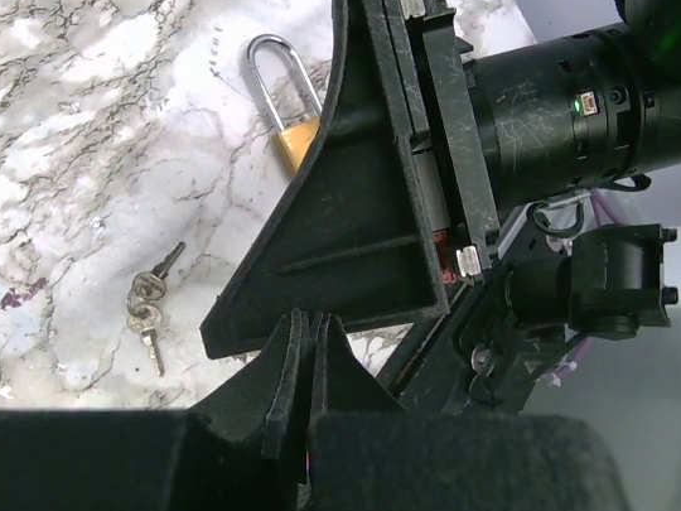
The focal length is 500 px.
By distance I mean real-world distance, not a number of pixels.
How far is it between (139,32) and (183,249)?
14.3 centimetres

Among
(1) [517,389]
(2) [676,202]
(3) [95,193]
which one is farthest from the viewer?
(2) [676,202]

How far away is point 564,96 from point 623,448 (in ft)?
1.850

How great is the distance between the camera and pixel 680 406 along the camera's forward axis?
2.220 ft

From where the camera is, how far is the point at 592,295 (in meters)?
0.386

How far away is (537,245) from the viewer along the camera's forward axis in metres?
0.523

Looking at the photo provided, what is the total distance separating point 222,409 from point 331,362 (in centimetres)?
2.9

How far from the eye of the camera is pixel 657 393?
2.109 ft

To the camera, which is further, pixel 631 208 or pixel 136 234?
pixel 631 208

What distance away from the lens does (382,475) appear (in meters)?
0.031

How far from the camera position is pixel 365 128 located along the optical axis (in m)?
0.150

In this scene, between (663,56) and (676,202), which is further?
(676,202)

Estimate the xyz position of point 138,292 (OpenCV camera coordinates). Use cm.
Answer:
(-12.1, 2.2, 29.3)

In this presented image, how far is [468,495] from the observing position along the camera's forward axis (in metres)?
0.030

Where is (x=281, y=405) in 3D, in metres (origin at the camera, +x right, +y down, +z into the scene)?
(-0.009, 0.024, 0.079)

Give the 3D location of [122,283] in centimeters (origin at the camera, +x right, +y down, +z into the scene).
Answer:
(-12.9, 1.6, 29.0)

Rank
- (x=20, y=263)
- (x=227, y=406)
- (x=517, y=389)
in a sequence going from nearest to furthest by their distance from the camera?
(x=227, y=406) < (x=20, y=263) < (x=517, y=389)

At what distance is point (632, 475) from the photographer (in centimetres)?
58.2

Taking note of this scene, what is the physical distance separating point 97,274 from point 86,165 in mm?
64

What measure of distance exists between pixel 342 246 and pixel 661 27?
111 mm

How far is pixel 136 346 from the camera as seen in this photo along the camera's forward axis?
290 mm

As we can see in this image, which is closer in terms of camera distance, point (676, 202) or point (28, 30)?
point (28, 30)

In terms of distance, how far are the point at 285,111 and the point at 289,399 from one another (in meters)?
0.322
